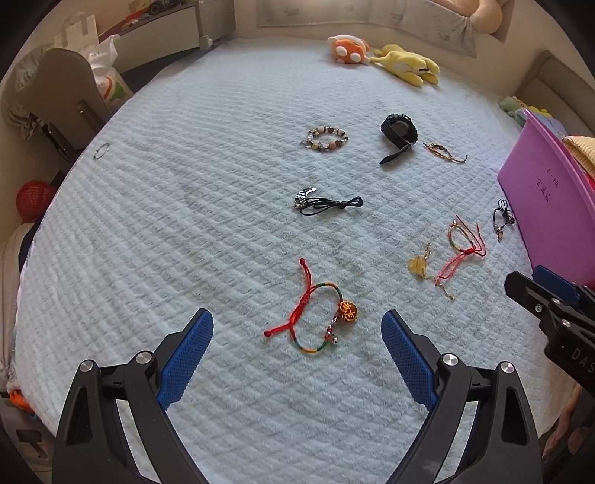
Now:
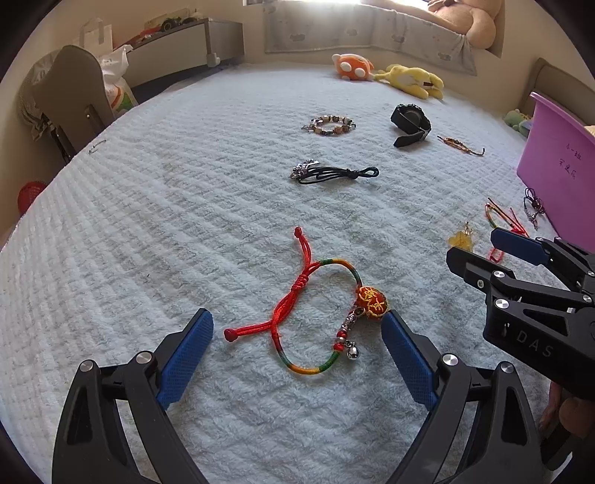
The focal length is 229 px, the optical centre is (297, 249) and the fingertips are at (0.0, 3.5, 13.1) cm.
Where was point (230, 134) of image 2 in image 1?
[236, 149]
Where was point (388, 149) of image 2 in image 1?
[374, 168]
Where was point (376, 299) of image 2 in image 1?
[349, 310]
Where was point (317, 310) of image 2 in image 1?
[315, 314]
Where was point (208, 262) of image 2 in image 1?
[244, 284]
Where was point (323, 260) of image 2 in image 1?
[319, 283]
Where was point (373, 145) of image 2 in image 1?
[361, 164]
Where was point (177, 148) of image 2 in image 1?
[190, 166]
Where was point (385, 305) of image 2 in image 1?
[355, 313]
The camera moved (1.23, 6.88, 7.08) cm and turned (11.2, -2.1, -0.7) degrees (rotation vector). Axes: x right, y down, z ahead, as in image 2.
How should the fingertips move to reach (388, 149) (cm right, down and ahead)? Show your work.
Same point in image 1: (374, 168)
Lens distortion: too large to triangulate
Depth: about 24.9 cm
Right of the camera: about 11.3 cm
Down from the camera: about -12.4 cm
From the fingertips = (right, down, depth) - fingertips = (11.3, -12.4, 24.9) - (0.0, 3.5, 13.1) = (11.3, -15.9, 11.8) cm
Between the fingers? no
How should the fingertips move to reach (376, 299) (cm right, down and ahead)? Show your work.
Same point in image 1: (349, 310)
Lens distortion: small
With the camera's turn undone = (349, 310) rotated by (-11.2, 2.1, 0.7) degrees = (361, 363)
Shift in y = 363 - 299 = 64 px
Pixels from centre = 363 - 249 = 114 px
Depth = (focal length * move down - pixels from centre * move ahead) / shift = (229 * 6.88 - 114 * 7.08) / 64 = (1575.52 - 807.12) / 64 = 768.4 / 64 = 12.0 cm
Right of the camera: about 4.4 cm
Down from the camera: about 2.8 cm
From the fingertips = (right, down, depth) - fingertips = (4.4, 2.8, 12.0) - (0.0, 3.5, 13.1) = (4.4, -0.7, -1.1) cm
Between the fingers? maybe
